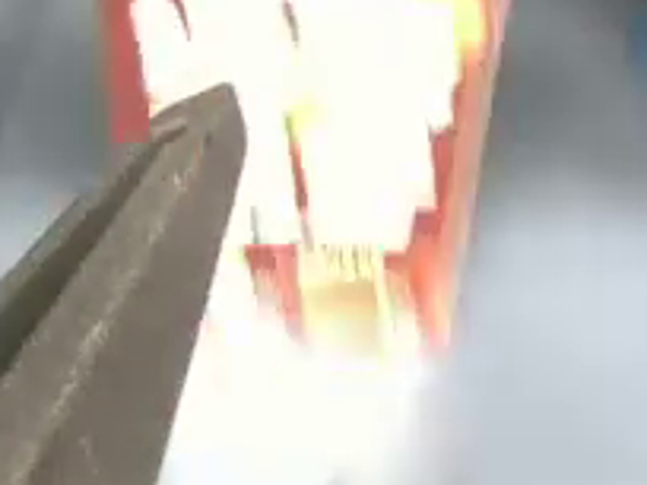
<question>Does the gap between the lens and the spot at pixel x=363, y=52 exceed 20 in?
[A] Yes
[B] No</question>
<answer>B</answer>
<question>Does the gap between the lens and the spot at pixel x=128, y=324 exceed 6.1 in?
[A] No
[B] Yes</question>
<answer>A</answer>
<question>Does the gap between the lens and the spot at pixel x=505, y=172 exceed 7 in?
[A] No
[B] Yes</question>
<answer>B</answer>
<question>Does the gap between the lens and the spot at pixel x=509, y=118 exceed 9 in?
[A] No
[B] Yes</question>
<answer>B</answer>
<question>Does the gap between the lens and the spot at pixel x=594, y=175 exceed 30 in?
[A] Yes
[B] No</question>
<answer>B</answer>
